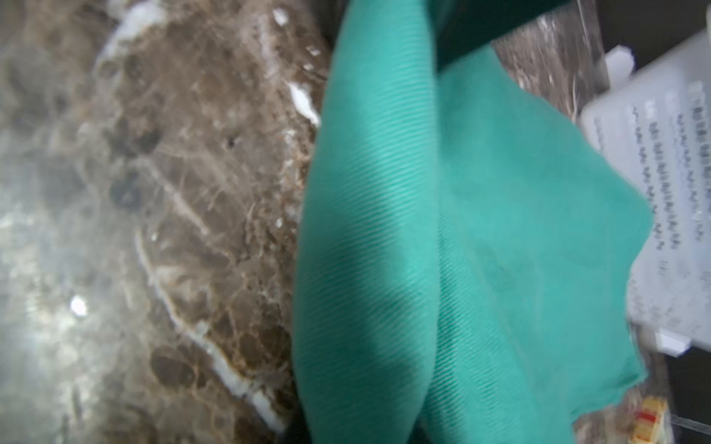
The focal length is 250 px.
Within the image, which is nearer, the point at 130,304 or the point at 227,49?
the point at 130,304

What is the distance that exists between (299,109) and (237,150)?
34 mm

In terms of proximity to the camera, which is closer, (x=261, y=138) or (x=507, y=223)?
(x=261, y=138)

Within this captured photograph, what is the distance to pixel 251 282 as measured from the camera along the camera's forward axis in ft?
0.316

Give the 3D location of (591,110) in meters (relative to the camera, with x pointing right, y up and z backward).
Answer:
(0.281, 0.127, -0.291)

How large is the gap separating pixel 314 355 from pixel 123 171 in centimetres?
8.3

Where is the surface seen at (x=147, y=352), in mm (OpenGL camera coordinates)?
(-65, -37, -79)

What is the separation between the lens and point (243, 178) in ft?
0.321

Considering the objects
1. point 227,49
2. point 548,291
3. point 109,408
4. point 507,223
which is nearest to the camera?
point 109,408

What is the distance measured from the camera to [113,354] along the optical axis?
75mm

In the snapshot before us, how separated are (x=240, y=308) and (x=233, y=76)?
0.279 feet

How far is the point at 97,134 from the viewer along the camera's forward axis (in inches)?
3.03

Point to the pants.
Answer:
[423, 231]

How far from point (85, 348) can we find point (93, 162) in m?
0.052

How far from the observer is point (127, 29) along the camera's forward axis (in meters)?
0.083

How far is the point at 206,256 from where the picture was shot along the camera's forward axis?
0.089 m

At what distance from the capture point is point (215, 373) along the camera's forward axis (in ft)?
0.289

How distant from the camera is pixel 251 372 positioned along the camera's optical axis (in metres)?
0.094
